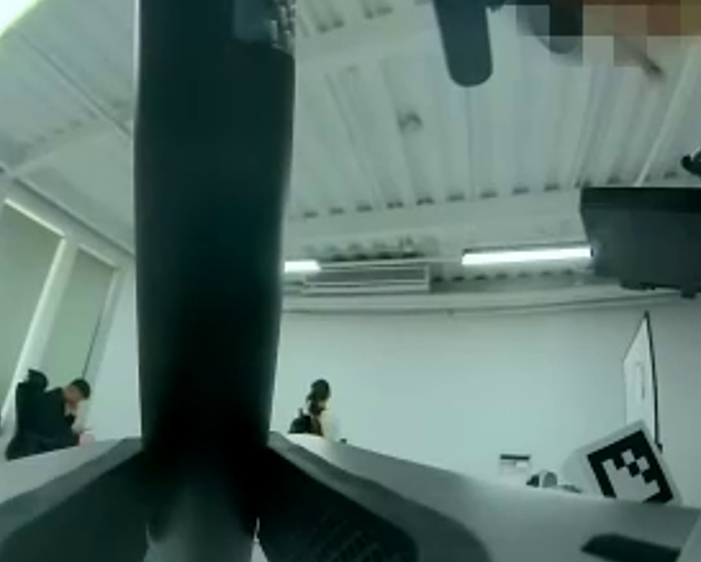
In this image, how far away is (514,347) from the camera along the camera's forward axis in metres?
3.936

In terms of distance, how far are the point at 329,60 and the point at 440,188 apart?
4.677ft

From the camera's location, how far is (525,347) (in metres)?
3.907

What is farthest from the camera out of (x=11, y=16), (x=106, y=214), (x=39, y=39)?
(x=106, y=214)

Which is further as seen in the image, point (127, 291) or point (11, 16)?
point (127, 291)

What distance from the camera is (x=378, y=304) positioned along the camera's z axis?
4.118m

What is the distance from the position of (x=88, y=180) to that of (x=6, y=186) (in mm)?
804

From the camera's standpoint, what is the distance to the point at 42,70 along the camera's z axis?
1.668 m

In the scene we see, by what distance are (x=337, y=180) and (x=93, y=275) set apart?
2791 millimetres

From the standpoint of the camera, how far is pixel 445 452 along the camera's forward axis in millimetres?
3743

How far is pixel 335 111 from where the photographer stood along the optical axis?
7.348ft

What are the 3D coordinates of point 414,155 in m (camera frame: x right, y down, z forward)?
(0.449, -0.810, 2.621)

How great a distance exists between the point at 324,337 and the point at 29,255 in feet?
10.547

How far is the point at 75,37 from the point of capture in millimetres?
1533

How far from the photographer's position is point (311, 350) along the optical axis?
4361mm

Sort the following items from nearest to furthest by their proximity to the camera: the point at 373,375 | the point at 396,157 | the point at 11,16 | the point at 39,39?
the point at 11,16 < the point at 39,39 < the point at 396,157 < the point at 373,375

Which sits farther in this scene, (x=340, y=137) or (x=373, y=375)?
(x=373, y=375)

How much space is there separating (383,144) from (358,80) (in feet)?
1.847

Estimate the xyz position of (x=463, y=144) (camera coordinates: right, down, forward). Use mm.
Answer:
(749, -834, 2530)

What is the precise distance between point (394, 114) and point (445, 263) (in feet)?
6.370

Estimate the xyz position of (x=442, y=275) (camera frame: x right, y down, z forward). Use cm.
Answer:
(95.1, -4.7, 426.7)

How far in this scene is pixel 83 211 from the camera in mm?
3049

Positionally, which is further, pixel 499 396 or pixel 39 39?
pixel 499 396
